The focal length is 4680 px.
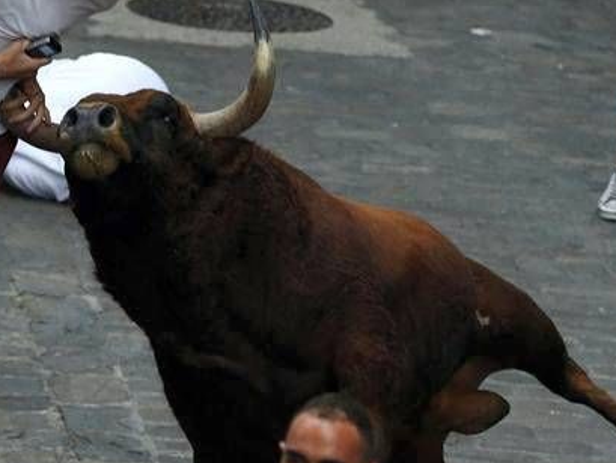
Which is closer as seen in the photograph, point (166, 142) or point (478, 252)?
point (166, 142)

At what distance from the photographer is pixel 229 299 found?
12513 mm

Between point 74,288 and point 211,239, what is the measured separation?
730cm

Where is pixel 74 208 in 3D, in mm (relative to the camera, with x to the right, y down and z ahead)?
(-631, -61, 12640)

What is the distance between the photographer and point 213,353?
12637 mm

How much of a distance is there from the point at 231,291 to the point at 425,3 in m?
16.6

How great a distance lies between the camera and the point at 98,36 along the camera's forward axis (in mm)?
26113

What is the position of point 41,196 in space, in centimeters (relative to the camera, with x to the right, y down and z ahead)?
(-123, -16, 2162)

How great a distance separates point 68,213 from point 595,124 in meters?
4.80

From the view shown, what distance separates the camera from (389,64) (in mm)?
26610

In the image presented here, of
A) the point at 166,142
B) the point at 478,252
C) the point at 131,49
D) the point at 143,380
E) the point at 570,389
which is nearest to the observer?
the point at 166,142

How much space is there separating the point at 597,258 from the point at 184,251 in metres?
9.44

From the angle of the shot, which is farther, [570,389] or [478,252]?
[478,252]

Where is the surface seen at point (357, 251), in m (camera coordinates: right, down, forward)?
(0.14, 0.05, 13.04)

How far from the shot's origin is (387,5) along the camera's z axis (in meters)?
28.9

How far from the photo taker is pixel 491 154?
24.0 m

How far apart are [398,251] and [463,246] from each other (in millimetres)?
7967

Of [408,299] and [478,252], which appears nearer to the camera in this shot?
[408,299]

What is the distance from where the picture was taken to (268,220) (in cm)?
1269

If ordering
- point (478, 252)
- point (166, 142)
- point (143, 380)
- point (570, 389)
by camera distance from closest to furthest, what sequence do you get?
point (166, 142)
point (570, 389)
point (143, 380)
point (478, 252)

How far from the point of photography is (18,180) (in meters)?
21.6

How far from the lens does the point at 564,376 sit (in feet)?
49.8

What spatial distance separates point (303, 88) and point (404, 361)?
1246 cm
